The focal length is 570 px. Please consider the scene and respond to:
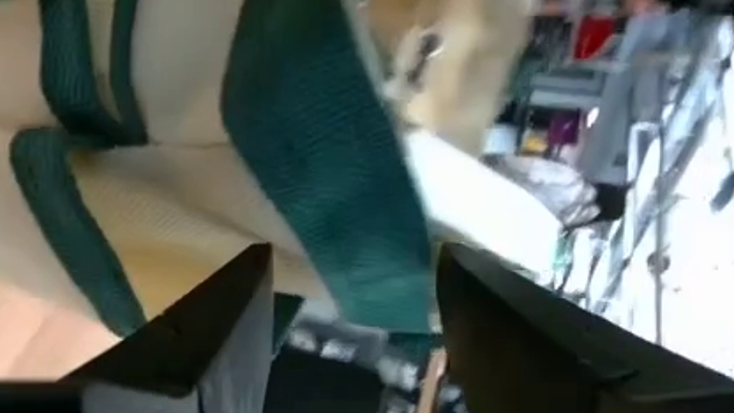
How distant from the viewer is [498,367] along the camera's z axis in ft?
0.277

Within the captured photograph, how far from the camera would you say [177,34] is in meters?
0.116

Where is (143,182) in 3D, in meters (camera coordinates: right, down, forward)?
(-0.048, -0.005, 0.117)

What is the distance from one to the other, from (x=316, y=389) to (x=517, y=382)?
2256mm

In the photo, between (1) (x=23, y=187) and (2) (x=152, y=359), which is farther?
(1) (x=23, y=187)

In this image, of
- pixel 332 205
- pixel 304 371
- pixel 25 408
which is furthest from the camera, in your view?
pixel 304 371

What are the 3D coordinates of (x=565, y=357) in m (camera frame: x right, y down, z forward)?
(0.022, 0.017, 0.068)

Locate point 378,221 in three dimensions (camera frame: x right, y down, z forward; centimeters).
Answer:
(0.2, 0.3, 10.9)

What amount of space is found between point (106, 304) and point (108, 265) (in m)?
0.012

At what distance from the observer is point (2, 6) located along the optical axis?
0.115 meters

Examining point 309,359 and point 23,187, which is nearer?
point 23,187

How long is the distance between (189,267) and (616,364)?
0.286 feet

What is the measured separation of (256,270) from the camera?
3.56 inches

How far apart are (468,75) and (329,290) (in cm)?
12.2

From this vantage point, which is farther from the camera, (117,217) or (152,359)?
(117,217)

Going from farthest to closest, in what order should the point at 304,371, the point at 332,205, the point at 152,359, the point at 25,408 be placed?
the point at 304,371
the point at 332,205
the point at 152,359
the point at 25,408

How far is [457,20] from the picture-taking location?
0.665ft

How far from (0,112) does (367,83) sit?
3.33 inches

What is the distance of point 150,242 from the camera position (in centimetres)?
12.1

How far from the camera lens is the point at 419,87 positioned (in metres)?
0.207

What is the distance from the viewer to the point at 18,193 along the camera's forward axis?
117mm

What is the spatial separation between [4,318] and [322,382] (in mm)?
2149

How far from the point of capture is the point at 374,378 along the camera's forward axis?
7.440 ft
